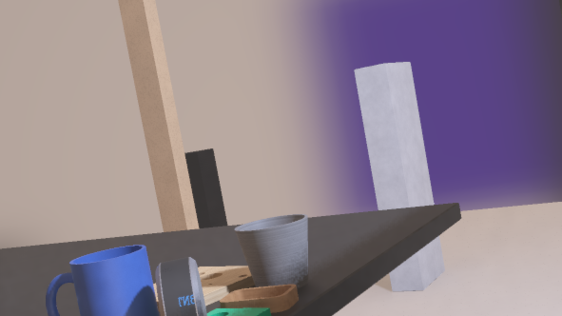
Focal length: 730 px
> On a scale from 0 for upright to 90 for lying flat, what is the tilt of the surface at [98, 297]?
0 degrees.
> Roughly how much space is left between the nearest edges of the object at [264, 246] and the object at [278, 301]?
2.3 cm.
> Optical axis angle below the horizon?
3 degrees.
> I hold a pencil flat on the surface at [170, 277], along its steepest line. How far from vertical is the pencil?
52 degrees.
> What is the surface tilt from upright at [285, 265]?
10 degrees.
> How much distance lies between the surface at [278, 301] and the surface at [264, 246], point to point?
8.6 cm.
